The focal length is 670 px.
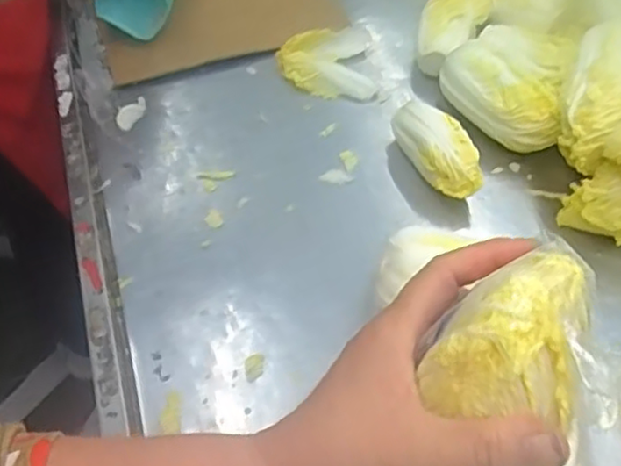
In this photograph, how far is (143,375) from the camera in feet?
1.701

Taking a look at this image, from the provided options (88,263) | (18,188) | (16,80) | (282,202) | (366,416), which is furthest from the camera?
(18,188)

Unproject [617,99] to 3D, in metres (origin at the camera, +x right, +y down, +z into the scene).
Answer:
(0.256, -0.111, 0.555)

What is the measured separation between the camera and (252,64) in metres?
0.738

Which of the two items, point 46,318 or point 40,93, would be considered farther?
point 46,318

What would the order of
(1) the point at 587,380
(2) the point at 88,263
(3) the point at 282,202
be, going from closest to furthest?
(1) the point at 587,380 → (2) the point at 88,263 → (3) the point at 282,202

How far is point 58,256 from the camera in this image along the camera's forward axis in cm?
157.4

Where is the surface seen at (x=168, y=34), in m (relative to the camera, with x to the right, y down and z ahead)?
(-0.158, -0.221, 0.747)

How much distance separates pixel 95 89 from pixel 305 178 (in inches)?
10.14

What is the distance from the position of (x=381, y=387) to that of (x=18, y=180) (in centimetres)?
139.4

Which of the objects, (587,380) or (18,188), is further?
(18,188)

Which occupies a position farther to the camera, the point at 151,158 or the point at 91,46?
the point at 91,46

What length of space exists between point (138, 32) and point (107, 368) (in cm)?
41.0

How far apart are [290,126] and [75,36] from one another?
285 mm

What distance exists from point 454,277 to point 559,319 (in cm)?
5.4

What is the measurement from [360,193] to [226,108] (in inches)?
6.94

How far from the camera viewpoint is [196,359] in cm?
53.0

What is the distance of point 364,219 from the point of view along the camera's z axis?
2.013ft

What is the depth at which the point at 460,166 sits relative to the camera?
1.936 feet

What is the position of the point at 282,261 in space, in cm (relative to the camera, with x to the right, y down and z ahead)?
(-2.4, 2.5, 58.6)

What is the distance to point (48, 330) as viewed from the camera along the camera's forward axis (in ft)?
5.101

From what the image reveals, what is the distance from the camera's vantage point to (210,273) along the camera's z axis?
1.900 ft

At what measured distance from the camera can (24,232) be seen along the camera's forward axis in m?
1.545
